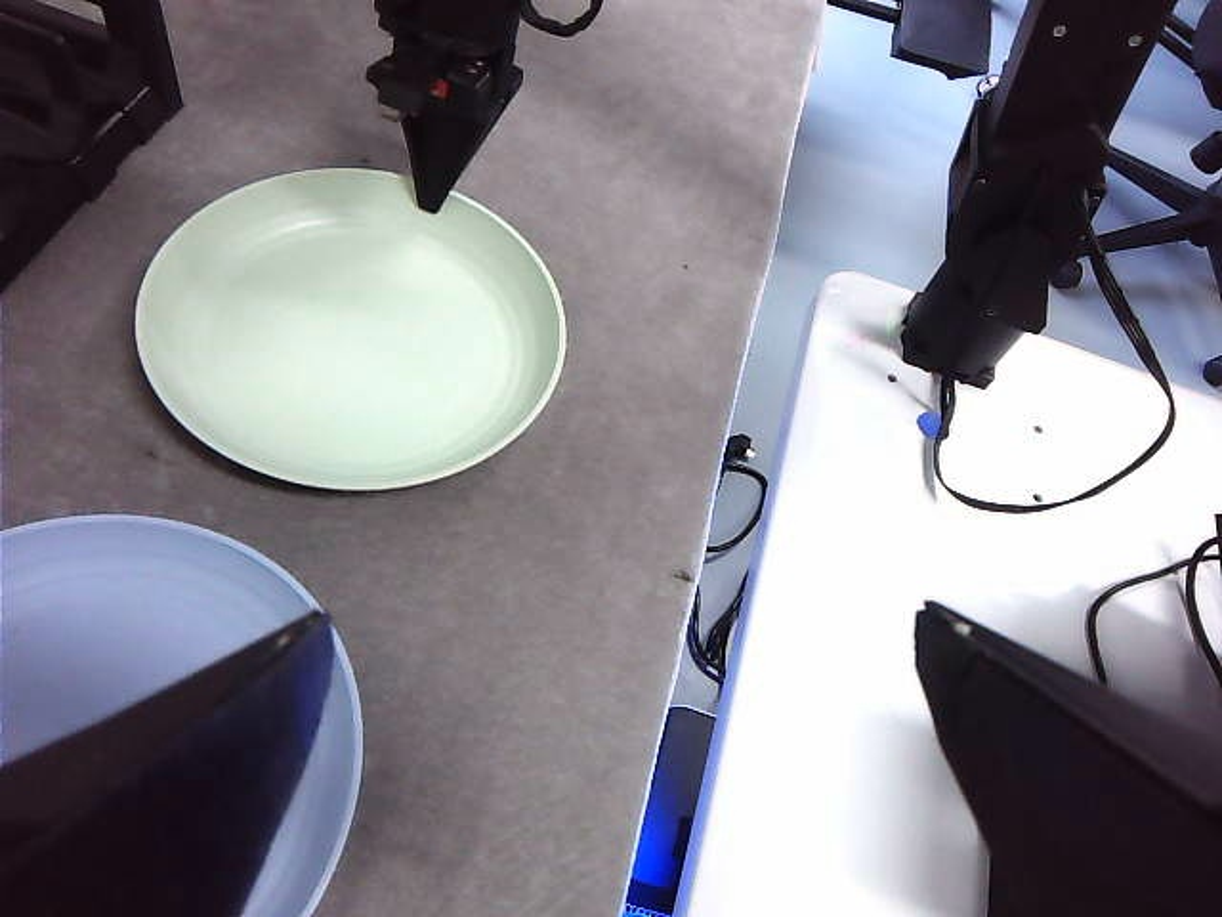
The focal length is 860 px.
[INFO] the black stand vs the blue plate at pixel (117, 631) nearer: the blue plate
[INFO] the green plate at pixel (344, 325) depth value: 45.1 centimetres
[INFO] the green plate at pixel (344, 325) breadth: 20.2 centimetres
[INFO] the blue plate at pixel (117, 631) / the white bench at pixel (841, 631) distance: 31.8 centimetres
